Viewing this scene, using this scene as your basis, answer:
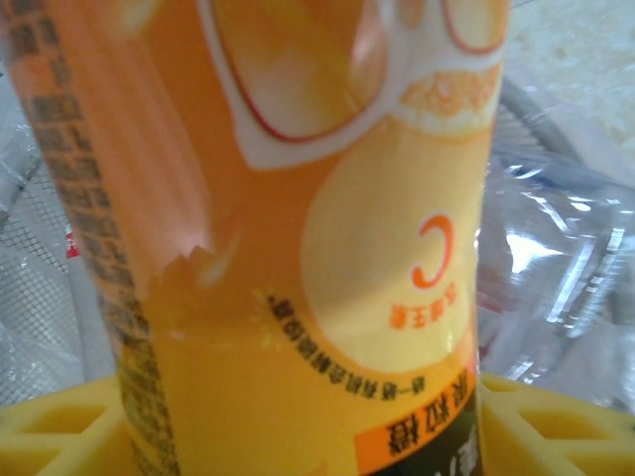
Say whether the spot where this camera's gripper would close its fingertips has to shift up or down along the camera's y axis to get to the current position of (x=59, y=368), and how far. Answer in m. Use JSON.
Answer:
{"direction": "down", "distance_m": 0.029}

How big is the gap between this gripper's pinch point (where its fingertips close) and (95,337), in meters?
0.170

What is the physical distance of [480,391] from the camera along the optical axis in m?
0.075

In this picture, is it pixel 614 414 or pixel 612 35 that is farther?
pixel 612 35

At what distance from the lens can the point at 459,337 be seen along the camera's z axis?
6.3 centimetres

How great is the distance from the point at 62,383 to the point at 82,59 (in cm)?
19.7

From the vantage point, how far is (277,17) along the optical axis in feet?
0.143

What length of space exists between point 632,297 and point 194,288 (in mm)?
121

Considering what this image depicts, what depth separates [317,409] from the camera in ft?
0.172

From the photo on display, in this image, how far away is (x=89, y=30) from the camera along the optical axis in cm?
4.5

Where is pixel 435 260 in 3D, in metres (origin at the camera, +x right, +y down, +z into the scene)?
(0.019, 0.003, 0.058)

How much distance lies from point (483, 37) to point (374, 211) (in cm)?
3.0

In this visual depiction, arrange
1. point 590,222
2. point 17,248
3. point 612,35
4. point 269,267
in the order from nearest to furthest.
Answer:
point 269,267 → point 590,222 → point 17,248 → point 612,35

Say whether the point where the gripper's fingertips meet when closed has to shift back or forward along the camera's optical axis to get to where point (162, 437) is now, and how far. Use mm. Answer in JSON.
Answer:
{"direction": "back", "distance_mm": 36}

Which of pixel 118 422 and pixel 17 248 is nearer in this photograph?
pixel 118 422

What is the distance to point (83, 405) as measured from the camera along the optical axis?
7.0 cm

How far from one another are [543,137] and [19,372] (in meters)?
0.241

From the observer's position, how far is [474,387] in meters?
0.070

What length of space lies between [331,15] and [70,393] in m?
0.078

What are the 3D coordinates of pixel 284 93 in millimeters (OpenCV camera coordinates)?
(-3, -18, 46)

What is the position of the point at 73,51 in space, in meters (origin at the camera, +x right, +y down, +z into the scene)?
(-0.028, -0.023, 0.046)

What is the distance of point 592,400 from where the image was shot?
11.2 centimetres

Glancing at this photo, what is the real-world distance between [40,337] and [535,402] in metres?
0.212

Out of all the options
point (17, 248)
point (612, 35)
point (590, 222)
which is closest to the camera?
point (590, 222)

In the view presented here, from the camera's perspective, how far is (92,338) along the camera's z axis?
0.696 feet

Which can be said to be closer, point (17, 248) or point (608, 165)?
point (608, 165)

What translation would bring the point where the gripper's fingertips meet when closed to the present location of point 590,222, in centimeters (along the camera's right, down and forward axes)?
(8.9, -4.0, 3.0)
